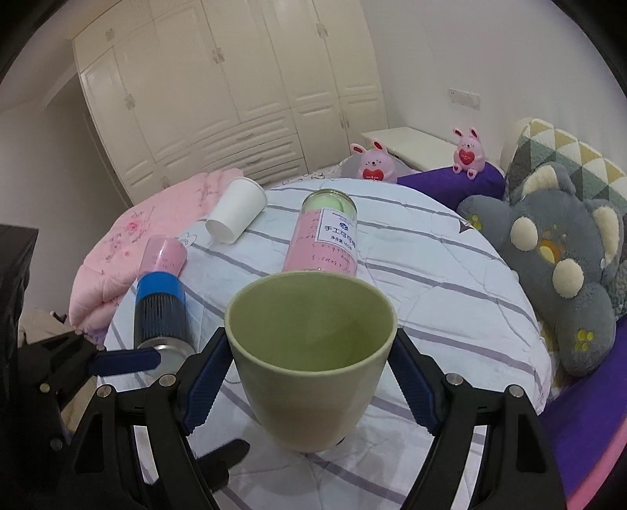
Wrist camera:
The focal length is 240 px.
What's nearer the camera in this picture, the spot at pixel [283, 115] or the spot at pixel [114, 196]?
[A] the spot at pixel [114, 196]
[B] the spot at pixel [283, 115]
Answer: B
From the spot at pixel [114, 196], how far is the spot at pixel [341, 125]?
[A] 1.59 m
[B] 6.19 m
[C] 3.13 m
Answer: C
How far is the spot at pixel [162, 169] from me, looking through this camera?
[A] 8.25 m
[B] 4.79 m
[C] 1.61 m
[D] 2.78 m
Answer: C
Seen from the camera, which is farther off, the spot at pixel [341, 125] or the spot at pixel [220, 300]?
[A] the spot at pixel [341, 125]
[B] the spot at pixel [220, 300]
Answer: A
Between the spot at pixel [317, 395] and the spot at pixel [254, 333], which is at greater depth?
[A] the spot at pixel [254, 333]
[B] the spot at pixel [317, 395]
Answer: A
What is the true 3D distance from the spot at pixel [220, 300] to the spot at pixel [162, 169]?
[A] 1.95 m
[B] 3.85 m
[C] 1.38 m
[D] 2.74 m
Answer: A
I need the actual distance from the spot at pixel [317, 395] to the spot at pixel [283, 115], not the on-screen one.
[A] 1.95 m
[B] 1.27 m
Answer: A
